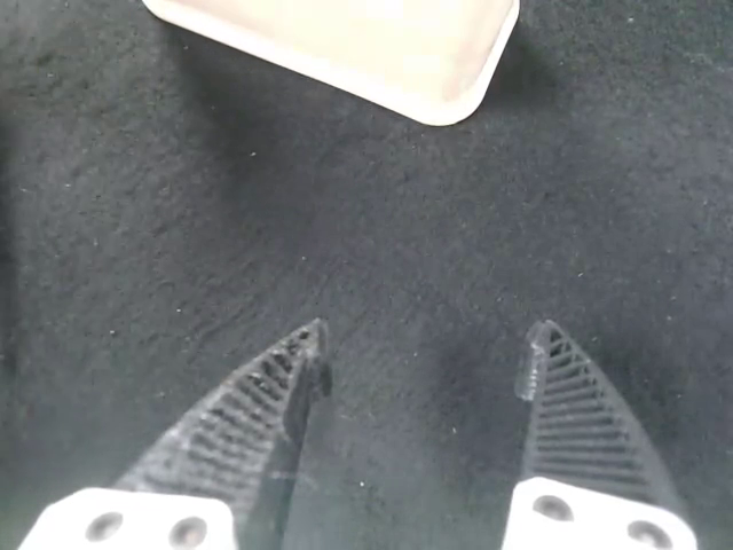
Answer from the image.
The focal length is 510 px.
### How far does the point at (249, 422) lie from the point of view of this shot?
97mm

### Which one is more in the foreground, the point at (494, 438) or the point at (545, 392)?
the point at (545, 392)

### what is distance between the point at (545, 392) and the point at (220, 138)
152mm

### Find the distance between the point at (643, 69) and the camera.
208mm

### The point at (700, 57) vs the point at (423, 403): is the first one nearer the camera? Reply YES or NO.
NO

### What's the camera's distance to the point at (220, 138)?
198mm

